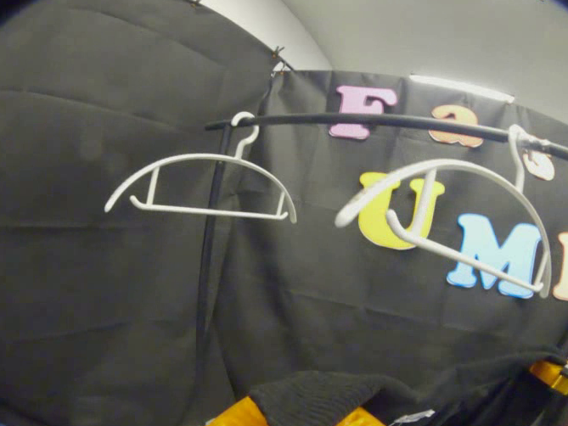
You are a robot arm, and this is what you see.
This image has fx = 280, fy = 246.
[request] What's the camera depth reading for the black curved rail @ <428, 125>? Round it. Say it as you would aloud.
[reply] Thirty-one centimetres
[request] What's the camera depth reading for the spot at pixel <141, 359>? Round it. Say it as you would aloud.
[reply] Eighty centimetres
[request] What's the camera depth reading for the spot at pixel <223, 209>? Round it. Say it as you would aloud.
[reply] One hundred fifteen centimetres
